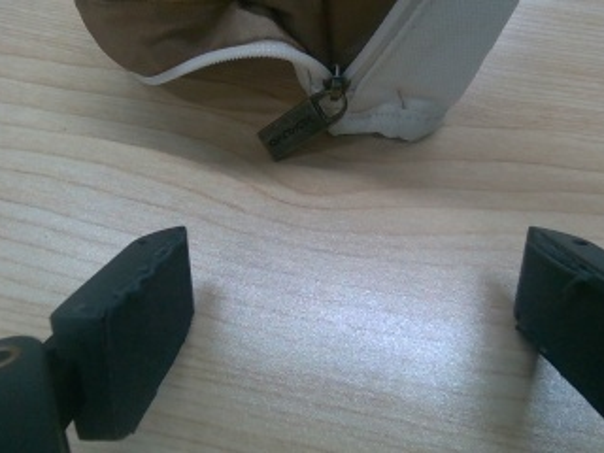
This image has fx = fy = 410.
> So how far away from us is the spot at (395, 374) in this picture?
About 9.6 centimetres.
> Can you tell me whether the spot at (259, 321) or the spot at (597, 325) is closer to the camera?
The spot at (597, 325).
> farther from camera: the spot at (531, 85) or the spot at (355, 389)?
The spot at (531, 85).
